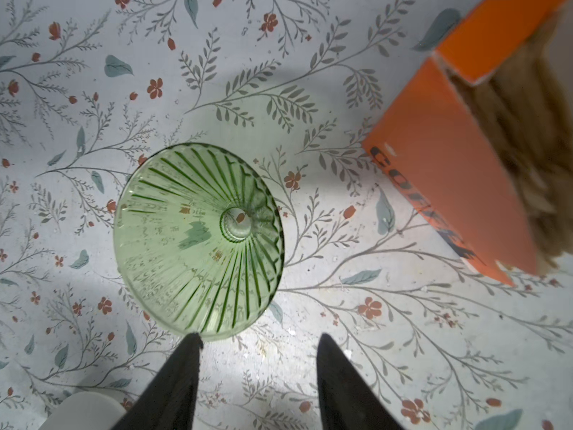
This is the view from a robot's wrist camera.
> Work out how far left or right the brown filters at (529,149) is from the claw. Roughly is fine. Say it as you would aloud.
right three inches
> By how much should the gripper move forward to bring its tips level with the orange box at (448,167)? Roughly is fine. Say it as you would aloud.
one inch
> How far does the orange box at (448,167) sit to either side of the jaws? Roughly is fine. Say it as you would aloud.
right three inches
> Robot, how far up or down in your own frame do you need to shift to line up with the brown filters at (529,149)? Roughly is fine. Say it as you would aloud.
up three inches
